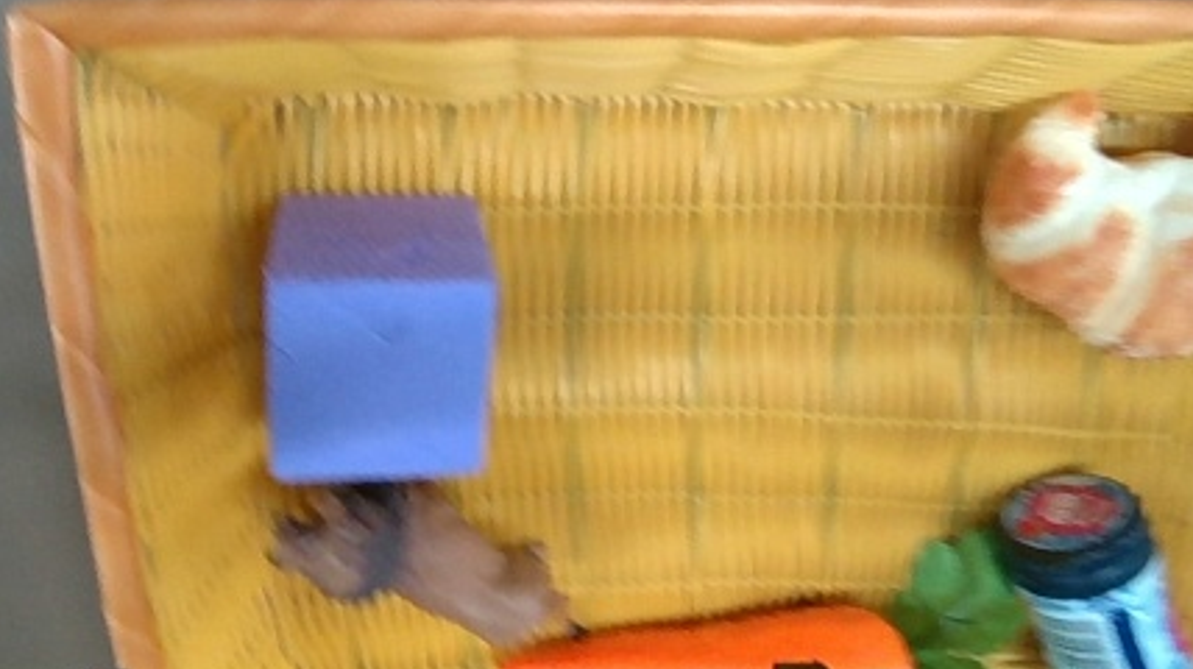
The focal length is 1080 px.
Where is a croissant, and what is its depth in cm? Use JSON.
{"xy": [1147, 249], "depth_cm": 31.5}
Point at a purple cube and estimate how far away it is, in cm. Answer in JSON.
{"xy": [377, 282], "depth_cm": 27.8}
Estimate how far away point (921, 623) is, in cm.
39.0
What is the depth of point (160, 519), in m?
0.311
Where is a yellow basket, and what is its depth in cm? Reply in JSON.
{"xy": [767, 380], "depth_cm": 37.0}
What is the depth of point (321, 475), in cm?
29.8
